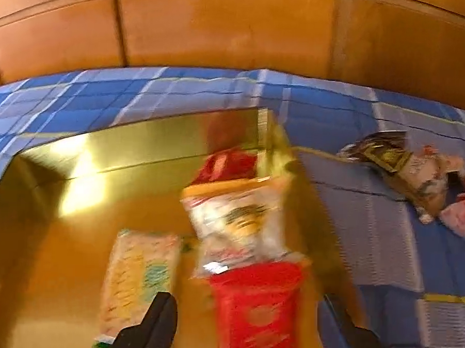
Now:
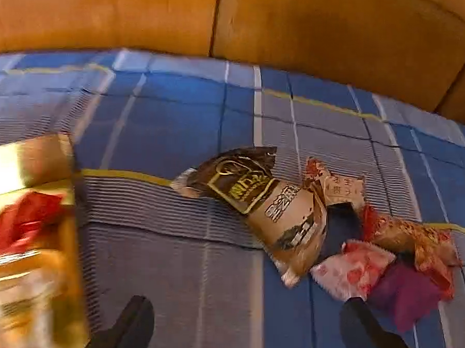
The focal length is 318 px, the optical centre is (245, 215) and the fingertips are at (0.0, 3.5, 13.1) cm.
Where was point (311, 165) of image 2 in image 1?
[427, 149]
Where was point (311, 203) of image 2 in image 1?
[436, 166]
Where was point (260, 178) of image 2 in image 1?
[399, 151]
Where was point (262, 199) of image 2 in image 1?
[404, 162]
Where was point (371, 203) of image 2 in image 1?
out of view
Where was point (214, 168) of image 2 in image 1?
[366, 144]
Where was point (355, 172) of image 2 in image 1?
[456, 156]
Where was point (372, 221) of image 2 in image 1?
out of view
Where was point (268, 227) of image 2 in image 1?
[411, 180]
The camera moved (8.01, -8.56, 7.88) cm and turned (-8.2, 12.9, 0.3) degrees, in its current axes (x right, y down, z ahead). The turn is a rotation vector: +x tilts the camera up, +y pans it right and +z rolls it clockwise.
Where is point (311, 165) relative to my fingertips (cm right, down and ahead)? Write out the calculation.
In image 1: (427, 149)
Lens distortion: too large to triangulate
Depth ≈ 27.3 cm
Right of the camera ≈ 5.8 cm
Down from the camera ≈ -4.4 cm
Offset = (right, down, depth) − fingertips = (5.8, -4.4, 27.3) − (0.0, 3.5, 13.1) = (5.8, -7.9, 14.2) cm
Between the fingers? no
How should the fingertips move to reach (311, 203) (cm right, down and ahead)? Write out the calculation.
In image 1: (436, 166)
Lens distortion: too large to triangulate
Depth ≈ 23.3 cm
Right of the camera = (x − centre x) × depth ÷ focal length = (311 − 245) × 23.3 ÷ 318 = 4.8 cm
Down from the camera = (y − centre y) × depth ÷ focal length = (203 − 215) × 23.3 ÷ 318 = -0.9 cm
Offset = (right, down, depth) − fingertips = (4.8, -0.9, 23.3) − (0.0, 3.5, 13.1) = (4.8, -4.4, 10.2) cm
Between the fingers? no
